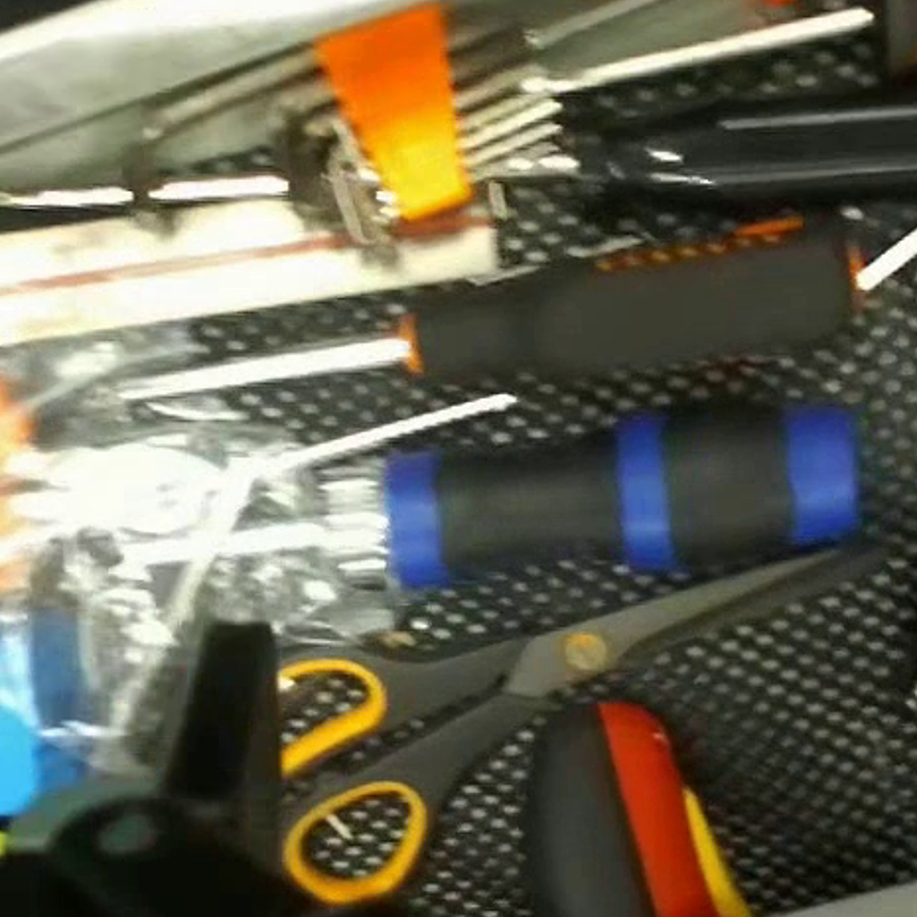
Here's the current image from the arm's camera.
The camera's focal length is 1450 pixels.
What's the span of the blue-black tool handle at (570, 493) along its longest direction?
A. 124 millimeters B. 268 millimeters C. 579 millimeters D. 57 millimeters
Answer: A
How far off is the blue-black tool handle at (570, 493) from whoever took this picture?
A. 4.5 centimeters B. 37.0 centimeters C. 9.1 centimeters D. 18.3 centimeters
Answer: B
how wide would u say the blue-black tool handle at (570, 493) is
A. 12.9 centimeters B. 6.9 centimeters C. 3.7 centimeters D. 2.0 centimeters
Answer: C
